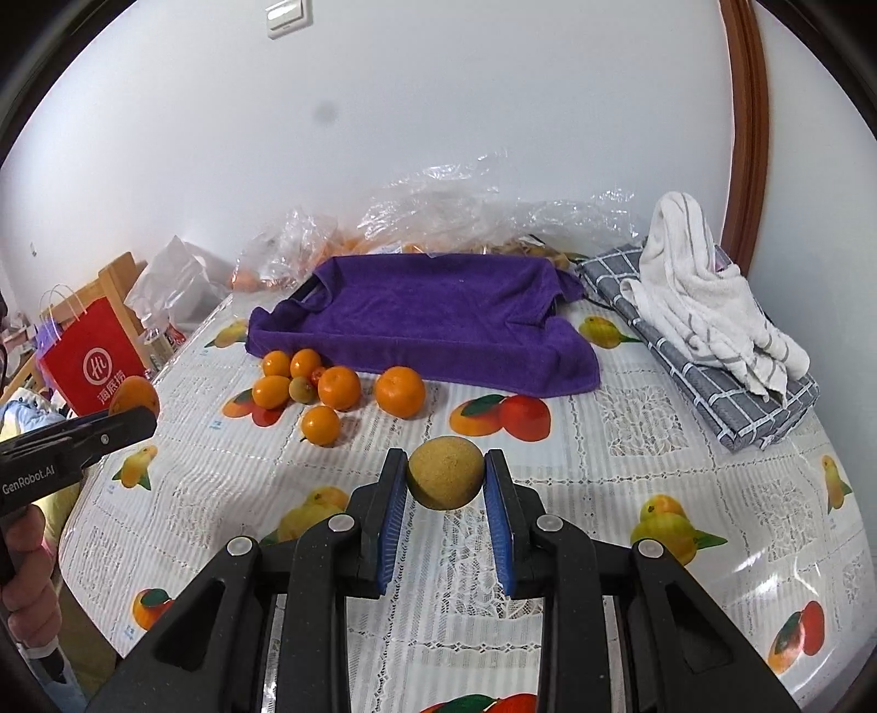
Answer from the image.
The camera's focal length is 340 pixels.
foreground pick, the purple towel vs the small round yellow fruit at [445, 469] ... small round yellow fruit
grip width for the small round yellow fruit at [445, 469] (cm) ... 2.5
line length the small round yellow fruit at [445, 469] to the grey checked cloth at [735, 414] (cm) ... 26.7
the grey checked cloth depth (from camera) (cm) ... 20.8
